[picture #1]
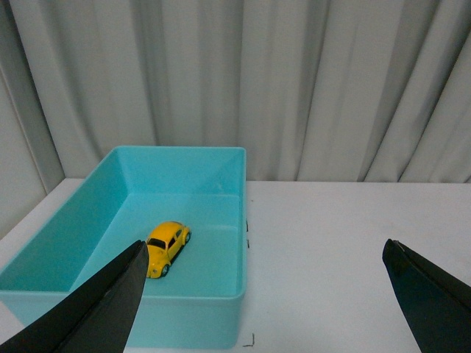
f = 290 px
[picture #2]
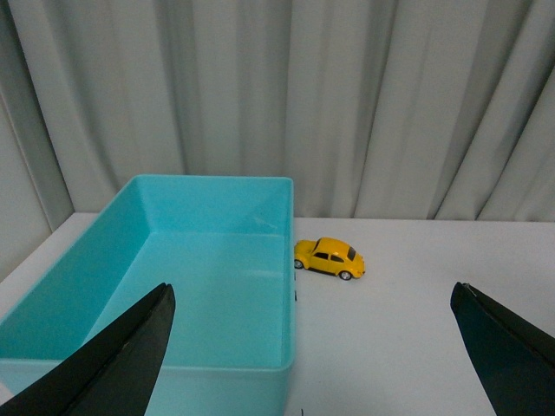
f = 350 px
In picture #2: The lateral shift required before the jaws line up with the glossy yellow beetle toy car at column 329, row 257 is 6.4 cm right.
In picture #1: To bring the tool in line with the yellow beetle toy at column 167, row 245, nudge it left.
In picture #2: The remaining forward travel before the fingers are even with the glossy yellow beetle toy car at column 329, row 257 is 30.1 cm.
